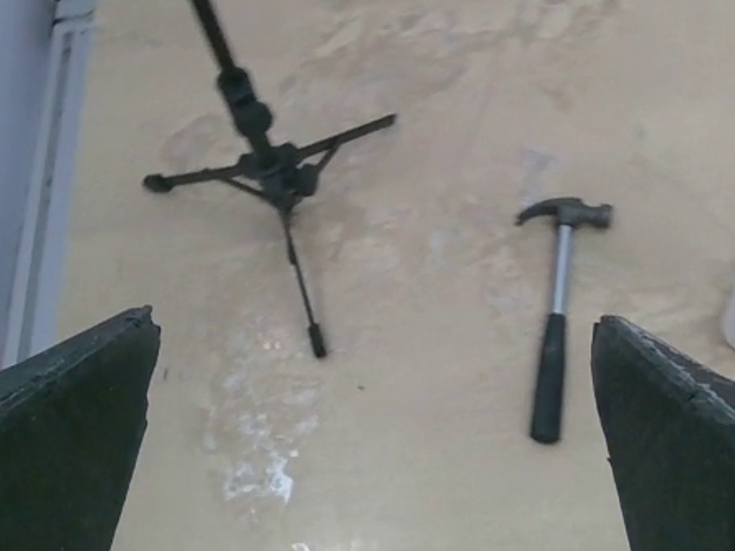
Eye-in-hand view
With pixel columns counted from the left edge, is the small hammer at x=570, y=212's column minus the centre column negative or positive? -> Positive
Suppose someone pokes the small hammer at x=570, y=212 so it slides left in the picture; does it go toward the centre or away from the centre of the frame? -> Toward the centre
